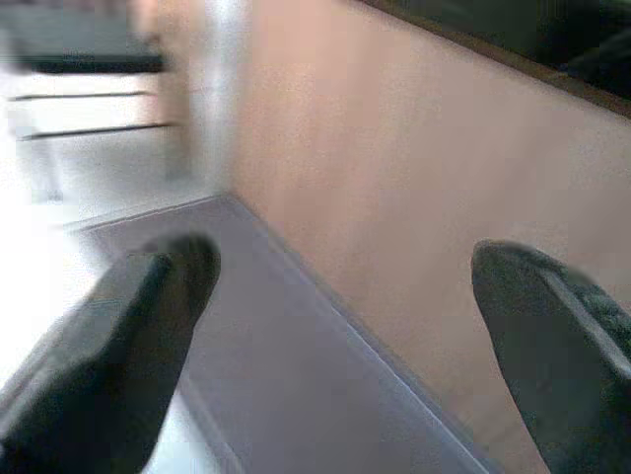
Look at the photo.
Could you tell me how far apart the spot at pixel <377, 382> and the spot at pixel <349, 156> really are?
51.0 cm.
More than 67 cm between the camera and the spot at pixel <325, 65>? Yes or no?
Yes.
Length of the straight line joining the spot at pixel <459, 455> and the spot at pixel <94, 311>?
93.8 cm.
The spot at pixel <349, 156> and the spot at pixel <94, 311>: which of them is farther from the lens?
The spot at pixel <349, 156>.
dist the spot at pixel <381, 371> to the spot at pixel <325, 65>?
69.4 cm.
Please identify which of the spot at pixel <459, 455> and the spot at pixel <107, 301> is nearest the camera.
The spot at pixel <107, 301>.
